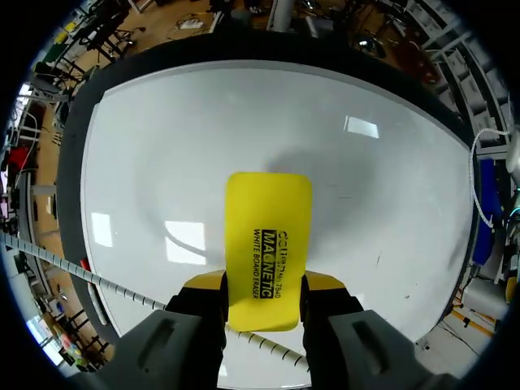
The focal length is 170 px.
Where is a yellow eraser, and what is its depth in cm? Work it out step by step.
Location: (268, 227)
Endpoints: (224, 252), (307, 252)
Size in pixels = 307 - 224 = 83 px
True size: about 4.5 cm
Distance = focal length * true size / size in pixels = 170 * 4.5 / 83 = 9.2 cm
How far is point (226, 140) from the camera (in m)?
0.165
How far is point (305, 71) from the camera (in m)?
0.162
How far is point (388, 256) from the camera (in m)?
0.179
